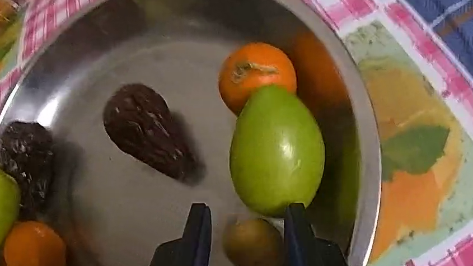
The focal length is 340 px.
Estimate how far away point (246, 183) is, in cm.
12.8
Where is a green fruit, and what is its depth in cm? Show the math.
Position in the image: (277, 154)
Edge pixels: (277, 85), (277, 215)
Size in pixels = 215 - 85 = 130 px
Real size ≈ 5.1 cm
Depth = focal length × real size / size in pixels = 340 × 5.1 / 130 = 13.3 cm
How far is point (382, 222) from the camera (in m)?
0.134
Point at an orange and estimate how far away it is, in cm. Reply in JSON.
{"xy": [34, 252], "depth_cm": 14.6}
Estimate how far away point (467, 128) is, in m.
0.135
